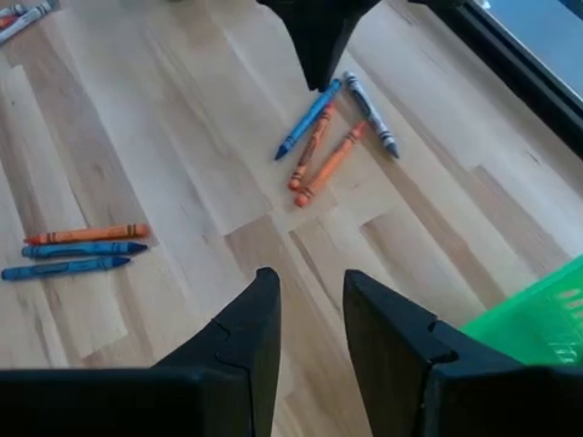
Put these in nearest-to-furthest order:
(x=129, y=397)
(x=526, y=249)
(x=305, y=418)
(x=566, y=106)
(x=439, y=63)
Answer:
(x=129, y=397) → (x=305, y=418) → (x=526, y=249) → (x=566, y=106) → (x=439, y=63)

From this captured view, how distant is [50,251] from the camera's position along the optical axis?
0.932 ft

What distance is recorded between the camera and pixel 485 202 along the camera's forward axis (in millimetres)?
304

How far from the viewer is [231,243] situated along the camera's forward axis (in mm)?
292

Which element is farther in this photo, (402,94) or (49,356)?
(402,94)

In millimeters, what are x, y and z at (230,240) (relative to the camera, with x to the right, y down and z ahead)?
(-46, 17, 293)

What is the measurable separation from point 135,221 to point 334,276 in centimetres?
15.6

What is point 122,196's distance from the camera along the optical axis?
307mm

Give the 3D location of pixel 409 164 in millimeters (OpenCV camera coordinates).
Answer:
(94, -43, 316)

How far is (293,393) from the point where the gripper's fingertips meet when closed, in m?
0.173

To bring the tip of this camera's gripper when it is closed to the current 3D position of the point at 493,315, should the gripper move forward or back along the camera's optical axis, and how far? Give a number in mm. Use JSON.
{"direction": "forward", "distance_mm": 107}

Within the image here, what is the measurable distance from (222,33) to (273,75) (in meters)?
0.072

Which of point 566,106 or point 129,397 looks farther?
point 566,106

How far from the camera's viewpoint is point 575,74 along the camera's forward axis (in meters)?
1.432

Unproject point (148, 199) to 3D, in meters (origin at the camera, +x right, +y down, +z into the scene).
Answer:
(-0.112, -0.015, 0.305)

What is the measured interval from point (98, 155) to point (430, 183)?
269mm

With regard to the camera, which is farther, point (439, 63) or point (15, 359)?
point (439, 63)

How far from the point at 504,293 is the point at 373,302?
0.778 ft

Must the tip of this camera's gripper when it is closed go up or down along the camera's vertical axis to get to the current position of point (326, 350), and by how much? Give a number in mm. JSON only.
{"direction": "down", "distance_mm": 70}

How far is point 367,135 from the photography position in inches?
12.84

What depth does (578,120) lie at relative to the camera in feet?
1.017

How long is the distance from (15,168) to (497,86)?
0.414m

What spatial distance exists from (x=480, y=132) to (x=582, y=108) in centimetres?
7.7

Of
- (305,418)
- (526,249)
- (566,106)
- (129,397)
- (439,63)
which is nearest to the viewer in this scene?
(129,397)

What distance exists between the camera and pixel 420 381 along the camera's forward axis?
0.062 meters

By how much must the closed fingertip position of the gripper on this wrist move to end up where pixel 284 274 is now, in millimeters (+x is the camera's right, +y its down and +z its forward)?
(-12, 22, 174)

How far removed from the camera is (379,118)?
32.4 centimetres
